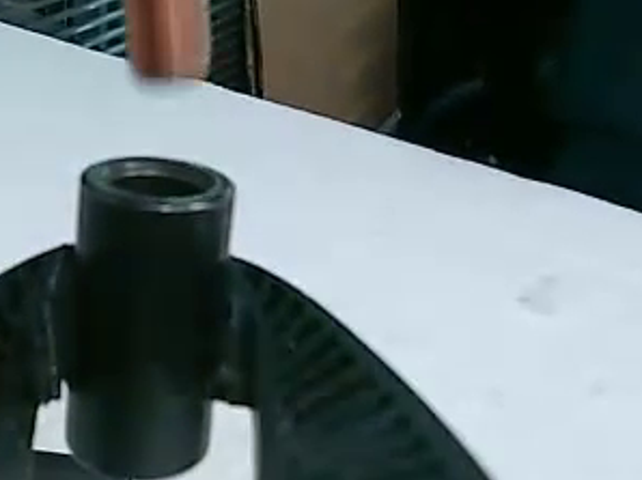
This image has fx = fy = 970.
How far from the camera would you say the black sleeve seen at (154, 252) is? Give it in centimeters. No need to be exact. approx. 12 centimeters
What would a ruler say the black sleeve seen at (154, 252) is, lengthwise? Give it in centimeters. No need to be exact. approx. 4 centimeters
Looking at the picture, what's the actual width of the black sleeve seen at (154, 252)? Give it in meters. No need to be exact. approx. 0.02 meters
